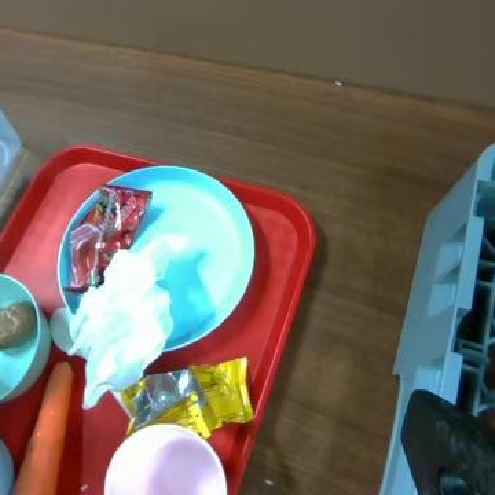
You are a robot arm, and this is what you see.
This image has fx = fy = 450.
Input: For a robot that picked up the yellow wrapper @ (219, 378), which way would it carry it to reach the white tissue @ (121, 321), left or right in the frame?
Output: Left
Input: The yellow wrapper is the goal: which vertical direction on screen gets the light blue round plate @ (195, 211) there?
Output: Down
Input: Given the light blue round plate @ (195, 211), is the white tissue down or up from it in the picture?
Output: Down
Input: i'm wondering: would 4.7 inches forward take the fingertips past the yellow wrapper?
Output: Nope
